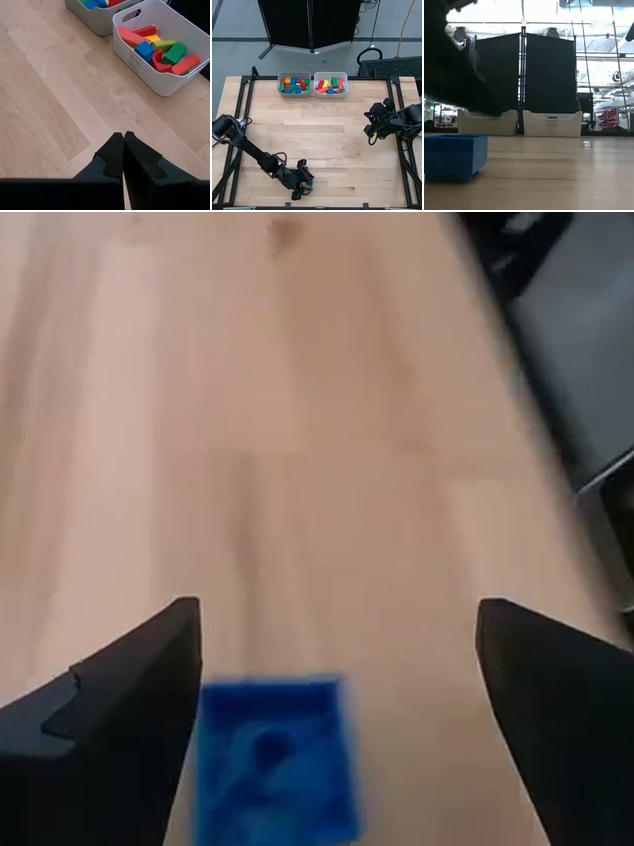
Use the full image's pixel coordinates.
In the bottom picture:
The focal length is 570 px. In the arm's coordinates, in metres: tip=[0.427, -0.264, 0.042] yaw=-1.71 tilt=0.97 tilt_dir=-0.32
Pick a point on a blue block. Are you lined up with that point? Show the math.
Blue block: pixel (271, 758)
Going straight down, the gripper lands at: (288, 696)
Gap right in the picture ≈ -0.003 m
Gap up in the picture ≈ -0.015 m
Picture right, in the arm's axes = (cos(yaw), sin(yaw)) = (cos(-1.71), sin(-1.71)) = (-0.139, -0.990)
Picture up, in the arm's axes = (-sin(yaw), cos(yaw)) = (0.990, -0.139)
Move = gap right · picture right + gap up · picture up = -0.003 · (-0.139, -0.990) + (-0.015) · (0.990, -0.139) = (-0.014, 0.005) m
Target = tip + move = (0.427, -0.264) + (-0.014, 0.005) = (0.413, -0.259) m
Length of the move = √((-0.014)² + 0.005²) = 0.015 m
Lined up (within 0.02 m)? 0.015 < 0.02, so yes
